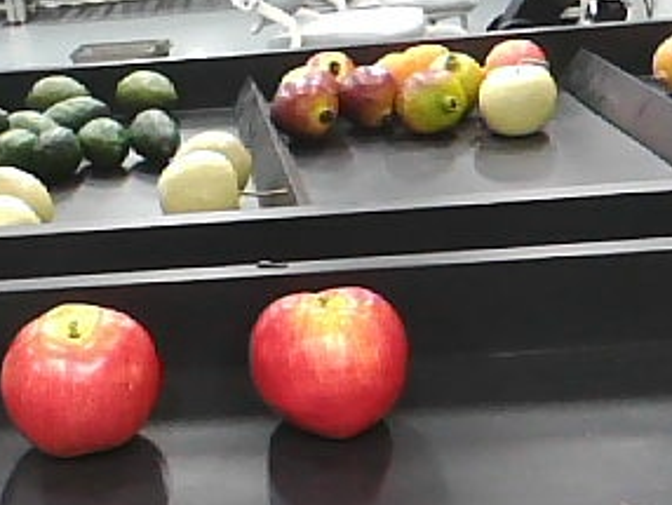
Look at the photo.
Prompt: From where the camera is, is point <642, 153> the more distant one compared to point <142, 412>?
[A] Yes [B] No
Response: [A]

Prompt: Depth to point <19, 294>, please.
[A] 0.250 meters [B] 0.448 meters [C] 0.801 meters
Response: [C]

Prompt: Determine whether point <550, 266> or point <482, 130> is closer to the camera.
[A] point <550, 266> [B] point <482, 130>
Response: [A]

